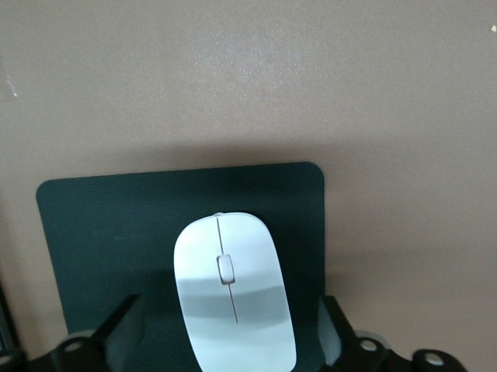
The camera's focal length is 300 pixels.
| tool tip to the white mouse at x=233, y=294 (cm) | 0.5 |
